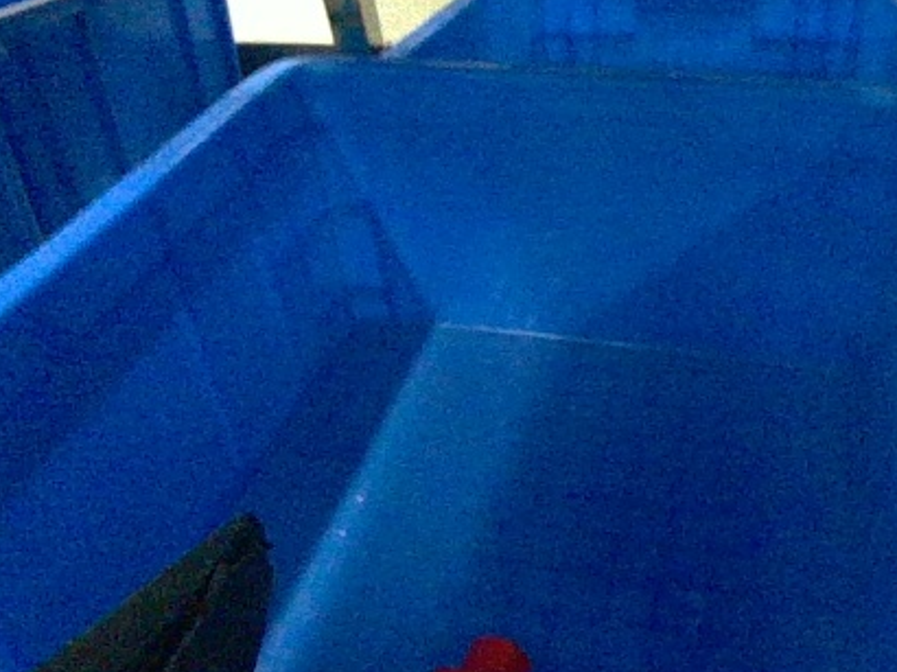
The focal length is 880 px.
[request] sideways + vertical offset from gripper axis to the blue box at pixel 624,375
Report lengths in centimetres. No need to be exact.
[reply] 3 cm to the right, then 19 cm down.
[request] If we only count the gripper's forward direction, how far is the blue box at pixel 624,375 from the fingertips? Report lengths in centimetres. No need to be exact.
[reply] Roughly 34 cm.
